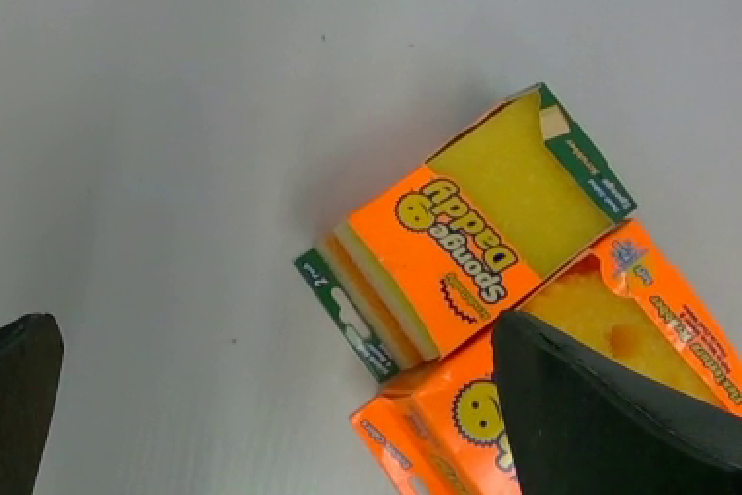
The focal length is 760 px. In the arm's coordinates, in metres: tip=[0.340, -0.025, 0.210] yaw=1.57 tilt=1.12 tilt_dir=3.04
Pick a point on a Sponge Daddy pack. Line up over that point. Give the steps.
Sponge Daddy pack: at (446, 252)
Spot straight below the gripper: (196, 380)
Offset right in the picture ≈ 0.097 m
Offset up in the picture ≈ 0.049 m
Picture right, in the arm's axes = (cos(yaw), sin(yaw)) = (cos(1.57), sin(1.57)) = (0.001, 1.000)
Picture up, in the arm's axes = (-sin(yaw), cos(yaw)) = (-1.000, 0.001)
Move = offset right × picture right + offset up × picture up = 0.097 × (0.001, 1.000) + 0.049 × (-1.000, 0.001) = (-0.049, 0.097) m
Target = tip + move = (0.340, -0.025) + (-0.049, 0.097) = (0.291, 0.072) m
Distance to move = √((-0.049)² + 0.097²) = 0.109 m
Lined up already (within 0.02 m)? 0.109 ≥ 0.02, so no
